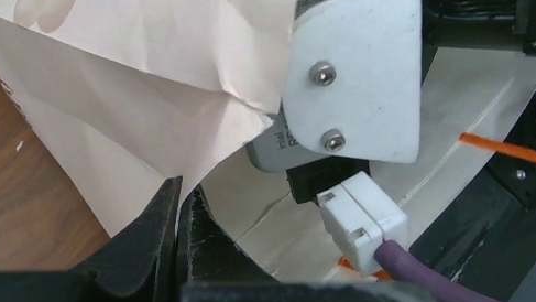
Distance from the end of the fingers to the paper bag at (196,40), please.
about 63 mm
